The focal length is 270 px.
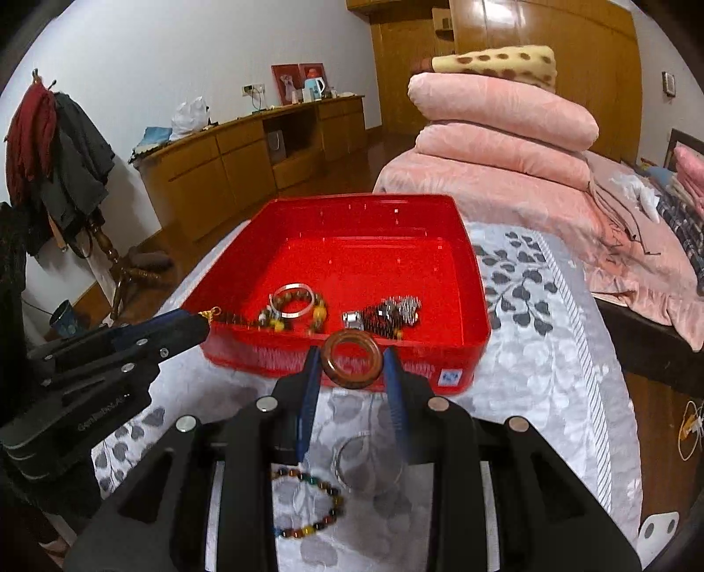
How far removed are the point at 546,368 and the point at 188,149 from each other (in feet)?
5.564

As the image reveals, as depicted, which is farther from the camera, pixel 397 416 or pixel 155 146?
pixel 155 146

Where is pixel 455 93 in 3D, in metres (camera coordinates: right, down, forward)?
(0.319, -0.606, 0.635)

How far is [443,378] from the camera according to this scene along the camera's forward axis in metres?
0.176

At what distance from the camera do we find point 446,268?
310 millimetres

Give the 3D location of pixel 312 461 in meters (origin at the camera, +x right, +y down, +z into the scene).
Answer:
(-0.029, 0.124, 0.165)

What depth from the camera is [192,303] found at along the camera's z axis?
0.719ft

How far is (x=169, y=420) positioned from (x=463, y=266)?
0.325 metres

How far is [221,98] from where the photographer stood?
154.2 centimetres

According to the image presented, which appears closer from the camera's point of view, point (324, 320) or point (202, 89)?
point (324, 320)

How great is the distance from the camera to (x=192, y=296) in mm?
219

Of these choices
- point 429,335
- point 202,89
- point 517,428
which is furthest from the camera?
point 202,89

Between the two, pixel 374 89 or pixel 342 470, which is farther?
pixel 374 89

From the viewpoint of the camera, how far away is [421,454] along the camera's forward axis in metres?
0.064

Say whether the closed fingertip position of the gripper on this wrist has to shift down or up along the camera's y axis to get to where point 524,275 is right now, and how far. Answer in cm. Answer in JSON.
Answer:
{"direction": "up", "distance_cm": 5.3}

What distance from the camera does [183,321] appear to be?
0.438ft

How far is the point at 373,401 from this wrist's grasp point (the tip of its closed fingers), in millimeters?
88

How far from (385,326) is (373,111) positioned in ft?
13.024

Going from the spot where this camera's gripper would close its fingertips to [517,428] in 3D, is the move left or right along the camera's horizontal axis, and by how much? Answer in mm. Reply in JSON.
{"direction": "right", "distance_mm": 48}

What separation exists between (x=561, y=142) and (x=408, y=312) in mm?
816

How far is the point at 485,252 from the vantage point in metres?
0.322

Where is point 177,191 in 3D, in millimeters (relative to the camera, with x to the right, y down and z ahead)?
(-979, -548, 1214)

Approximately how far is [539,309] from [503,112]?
70.0cm

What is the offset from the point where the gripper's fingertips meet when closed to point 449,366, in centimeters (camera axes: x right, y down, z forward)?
(6.2, 1.4, 3.6)

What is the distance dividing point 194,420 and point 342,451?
137mm

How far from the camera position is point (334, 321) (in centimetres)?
26.7

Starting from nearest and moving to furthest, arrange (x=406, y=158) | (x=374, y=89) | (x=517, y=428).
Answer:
1. (x=517, y=428)
2. (x=406, y=158)
3. (x=374, y=89)
